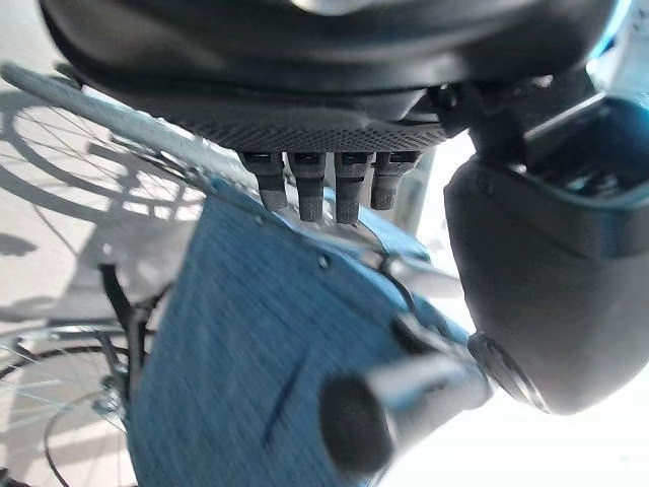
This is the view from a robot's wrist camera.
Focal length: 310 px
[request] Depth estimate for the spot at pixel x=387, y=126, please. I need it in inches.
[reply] 2.9 in
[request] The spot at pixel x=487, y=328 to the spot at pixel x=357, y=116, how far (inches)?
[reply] 2.6 in
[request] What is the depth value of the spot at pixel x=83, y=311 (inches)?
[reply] 27.9 in
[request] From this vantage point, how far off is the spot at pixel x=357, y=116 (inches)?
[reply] 2.4 in
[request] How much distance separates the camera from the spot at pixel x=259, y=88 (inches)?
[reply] 2.1 in
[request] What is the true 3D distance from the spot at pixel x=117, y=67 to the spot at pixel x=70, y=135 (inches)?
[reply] 28.2 in
